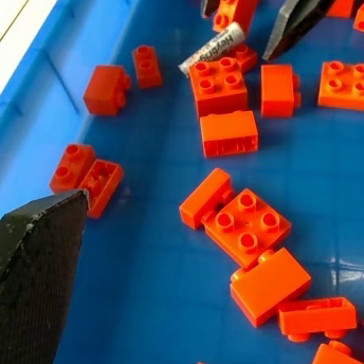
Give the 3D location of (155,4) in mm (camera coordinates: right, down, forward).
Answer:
(-21, -137, 320)

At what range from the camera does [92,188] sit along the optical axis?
21.9 centimetres

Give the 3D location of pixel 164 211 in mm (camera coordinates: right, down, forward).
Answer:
(-9, 15, 220)

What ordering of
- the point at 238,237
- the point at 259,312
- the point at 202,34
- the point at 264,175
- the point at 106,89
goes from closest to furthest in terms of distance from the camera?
the point at 259,312, the point at 238,237, the point at 264,175, the point at 106,89, the point at 202,34

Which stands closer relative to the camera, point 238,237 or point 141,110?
point 238,237

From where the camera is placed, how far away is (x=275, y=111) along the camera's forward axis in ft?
0.786

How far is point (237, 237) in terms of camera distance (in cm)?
19.7

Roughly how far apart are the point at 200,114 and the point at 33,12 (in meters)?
0.187

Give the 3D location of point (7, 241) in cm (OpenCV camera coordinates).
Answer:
(-2.8, 1.0, 6.9)

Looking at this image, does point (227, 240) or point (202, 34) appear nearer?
point (227, 240)

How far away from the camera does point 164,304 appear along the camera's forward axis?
19.3 cm

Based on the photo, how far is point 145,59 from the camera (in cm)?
27.2

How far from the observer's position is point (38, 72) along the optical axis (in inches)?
8.36

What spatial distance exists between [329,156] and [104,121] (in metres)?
0.135

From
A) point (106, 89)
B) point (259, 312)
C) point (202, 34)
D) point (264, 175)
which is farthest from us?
point (202, 34)

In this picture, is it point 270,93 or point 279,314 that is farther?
point 270,93

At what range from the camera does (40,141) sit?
0.707 feet

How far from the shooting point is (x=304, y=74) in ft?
0.851

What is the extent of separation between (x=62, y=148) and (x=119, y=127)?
1.49 inches

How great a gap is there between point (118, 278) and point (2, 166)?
7.4 cm

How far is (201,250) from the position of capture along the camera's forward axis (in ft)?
0.673

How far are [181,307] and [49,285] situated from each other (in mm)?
125

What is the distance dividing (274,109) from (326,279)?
100mm
